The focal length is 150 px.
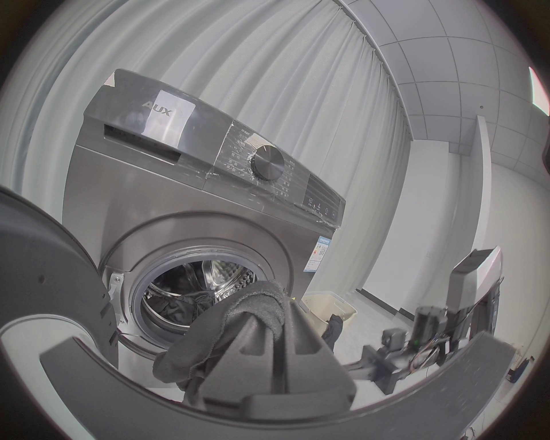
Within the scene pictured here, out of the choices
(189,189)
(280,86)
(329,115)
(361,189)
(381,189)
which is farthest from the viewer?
(381,189)

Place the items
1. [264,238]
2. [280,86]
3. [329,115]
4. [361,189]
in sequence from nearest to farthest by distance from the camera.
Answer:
1. [264,238]
2. [280,86]
3. [329,115]
4. [361,189]

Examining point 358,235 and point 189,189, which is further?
point 358,235

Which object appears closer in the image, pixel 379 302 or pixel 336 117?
pixel 336 117

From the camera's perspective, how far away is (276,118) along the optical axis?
0.681 meters

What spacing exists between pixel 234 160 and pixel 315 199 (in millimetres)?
203

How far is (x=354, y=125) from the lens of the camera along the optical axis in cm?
96.3

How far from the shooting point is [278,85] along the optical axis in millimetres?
634

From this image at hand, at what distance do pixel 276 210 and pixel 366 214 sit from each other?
4.871 ft

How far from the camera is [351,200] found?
1.185 meters

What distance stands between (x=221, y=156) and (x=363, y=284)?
265.2cm

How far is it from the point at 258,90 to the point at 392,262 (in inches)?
101.51

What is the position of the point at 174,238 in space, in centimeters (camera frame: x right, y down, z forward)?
(-16.2, 3.0, 21.0)

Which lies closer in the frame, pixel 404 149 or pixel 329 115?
pixel 329 115

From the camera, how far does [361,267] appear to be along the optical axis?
179.1 cm

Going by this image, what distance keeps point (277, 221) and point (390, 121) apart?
208.6cm

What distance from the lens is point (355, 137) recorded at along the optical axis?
993 millimetres

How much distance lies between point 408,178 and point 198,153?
2.912 metres

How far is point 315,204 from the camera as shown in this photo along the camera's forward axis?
335mm

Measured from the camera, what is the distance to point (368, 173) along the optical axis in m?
1.223

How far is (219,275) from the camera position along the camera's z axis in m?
0.605

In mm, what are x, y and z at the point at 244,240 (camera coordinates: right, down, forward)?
(-58, 40, 281)

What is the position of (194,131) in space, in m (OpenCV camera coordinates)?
(-0.110, -0.121, 0.170)
